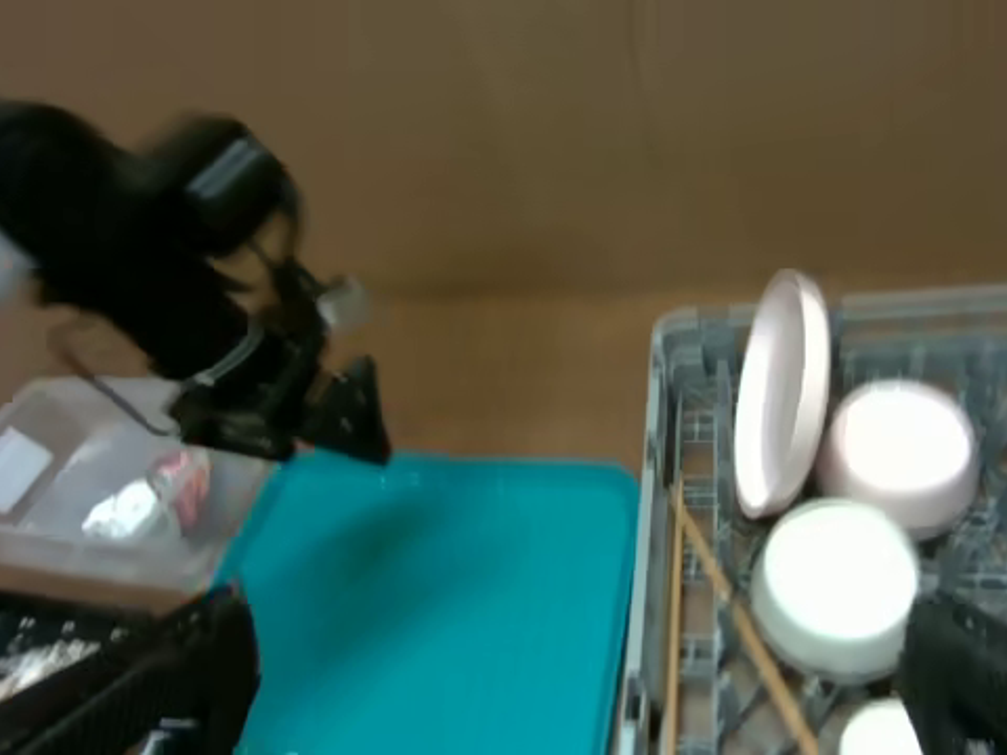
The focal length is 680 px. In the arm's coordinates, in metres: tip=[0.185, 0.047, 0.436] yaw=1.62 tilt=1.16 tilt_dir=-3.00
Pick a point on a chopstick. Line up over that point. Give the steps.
Chopstick: at (766, 667)
Where the gripper would land: below the picture
Error right in the picture: about 0.044 m
Error up in the picture: about 0.118 m
Picture right, in the arm's axes = (cos(yaw), sin(yaw)) = (cos(1.62), sin(1.62)) = (-0.049, 0.999)
Picture up, in the arm's axes = (-sin(yaw), cos(yaw)) = (-0.999, -0.049)
Move = error right * picture right + error up * picture up = 0.044 * (-0.049, 0.999) + 0.118 * (-0.999, -0.049) = (-0.120, 0.038) m
Target = tip + move = (0.185, 0.047) + (-0.120, 0.038) = (0.065, 0.085) m
Length of the move = sqrt((-0.120)^2 + 0.038^2) = 0.126 m
Already lined up (within 0.02 m)? 0.126 >= 0.02, so no
